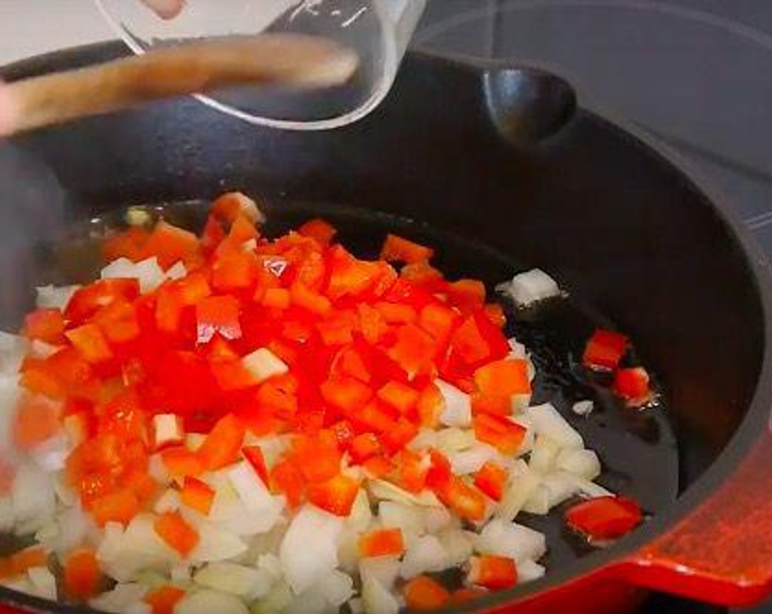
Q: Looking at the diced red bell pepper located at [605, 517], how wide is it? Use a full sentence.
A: Side to side, the width of the diced red bell pepper located at [605, 517] is about 0.012 meters.
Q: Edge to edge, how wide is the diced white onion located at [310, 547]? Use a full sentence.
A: Edge to edge, the diced white onion located at [310, 547] spans 0.015 meters.
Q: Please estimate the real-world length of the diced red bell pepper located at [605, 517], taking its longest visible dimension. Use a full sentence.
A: The longest measurement of the diced red bell pepper located at [605, 517] is around 0.021 meters.
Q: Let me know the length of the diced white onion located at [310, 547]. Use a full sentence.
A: In real life, the diced white onion located at [310, 547] is about 0.023 meters long.
